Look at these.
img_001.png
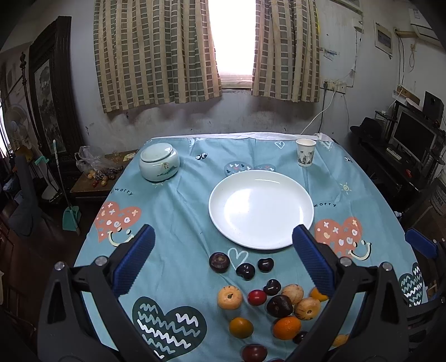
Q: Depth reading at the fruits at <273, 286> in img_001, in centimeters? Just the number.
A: 24.9
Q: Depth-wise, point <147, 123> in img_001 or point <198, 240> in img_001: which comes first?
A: point <198, 240> in img_001
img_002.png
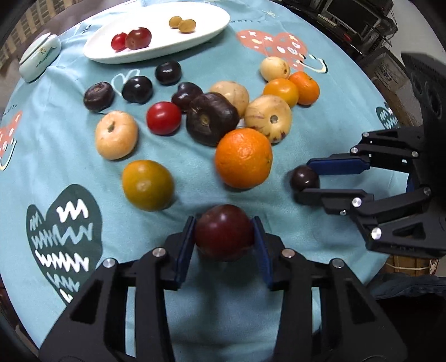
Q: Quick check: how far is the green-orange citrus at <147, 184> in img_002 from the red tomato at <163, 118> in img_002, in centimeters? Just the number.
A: 6.3
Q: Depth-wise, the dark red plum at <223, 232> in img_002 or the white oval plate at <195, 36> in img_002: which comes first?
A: dark red plum
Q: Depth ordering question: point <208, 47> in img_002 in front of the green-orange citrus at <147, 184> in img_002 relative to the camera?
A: no
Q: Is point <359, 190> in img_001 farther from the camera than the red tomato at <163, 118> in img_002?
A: yes
